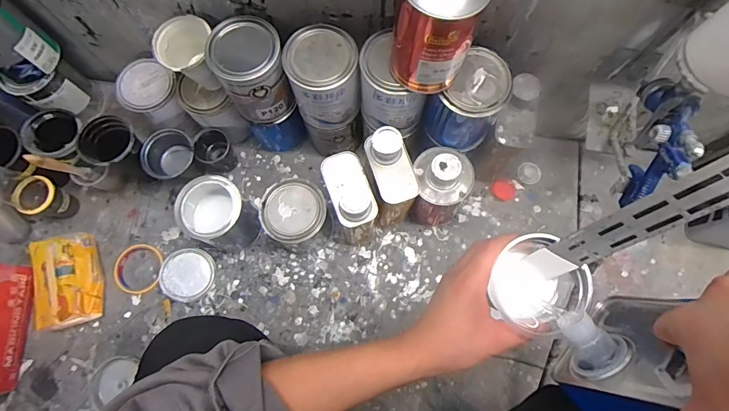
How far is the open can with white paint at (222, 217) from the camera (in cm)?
71.6
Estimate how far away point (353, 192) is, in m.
0.640
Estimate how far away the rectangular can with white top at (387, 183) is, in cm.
68.0
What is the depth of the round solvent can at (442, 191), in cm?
69.5
